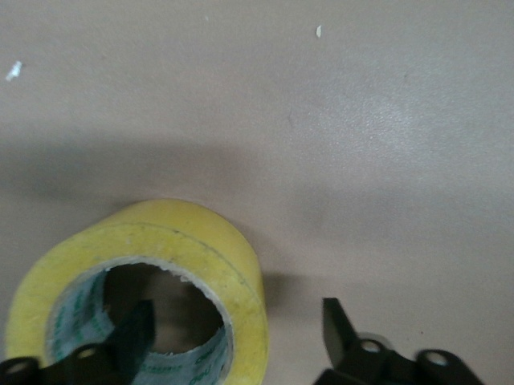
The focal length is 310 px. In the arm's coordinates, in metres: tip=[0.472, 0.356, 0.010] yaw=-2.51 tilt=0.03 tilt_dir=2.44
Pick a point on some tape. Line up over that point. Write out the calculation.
Tape: pixel (204, 241)
Going straight down, the gripper lands at: (238, 306)
Gap right in the picture: about -0.011 m
Gap up in the picture: about 0.048 m
Picture right, in the arm's axes = (cos(yaw), sin(yaw)) = (cos(-2.51), sin(-2.51)) = (-0.807, -0.590)
Picture up, in the arm's axes = (-sin(yaw), cos(yaw)) = (0.590, -0.807)
Move = gap right * picture right + gap up * picture up = -0.011 * (-0.807, -0.590) + 0.048 * (0.590, -0.807) = (0.037, -0.032) m
Target = tip + move = (0.472, 0.356) + (0.037, -0.032) = (0.509, 0.324) m
Distance to move = sqrt(0.037^2 + (-0.032)^2) = 0.049 m
Lined up before moving (within 0.02 m)? 0.049 >= 0.02, so no
